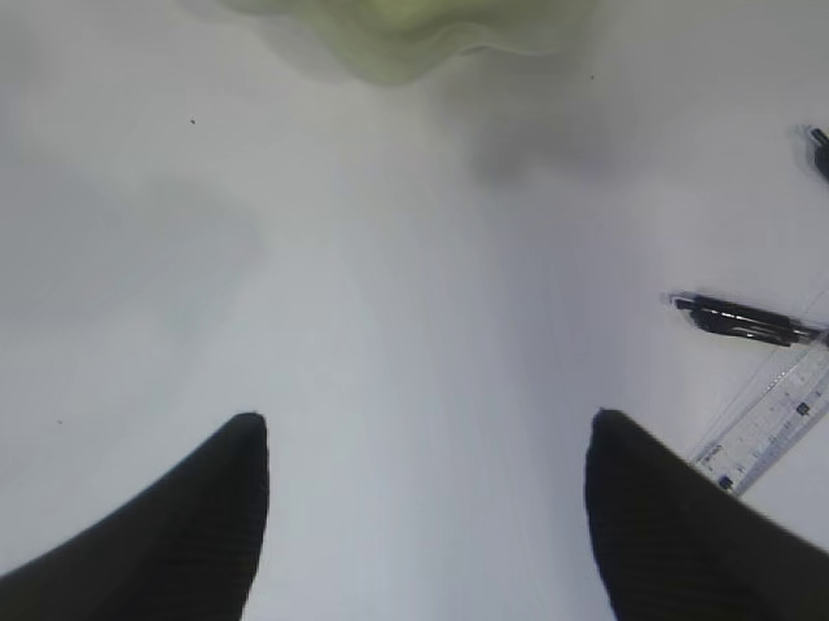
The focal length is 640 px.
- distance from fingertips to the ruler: 256mm.
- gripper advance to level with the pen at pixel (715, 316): 179mm.
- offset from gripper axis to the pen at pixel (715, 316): Right 139mm, down 48mm.
